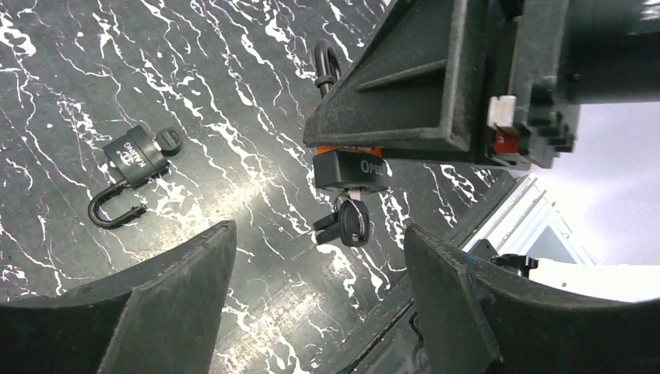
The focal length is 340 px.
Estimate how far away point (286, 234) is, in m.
0.441
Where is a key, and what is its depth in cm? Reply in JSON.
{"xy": [353, 212], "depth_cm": 16.5}
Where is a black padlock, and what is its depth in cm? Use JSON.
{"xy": [136, 155], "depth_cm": 37.5}
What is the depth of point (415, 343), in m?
0.469
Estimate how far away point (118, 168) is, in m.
0.372
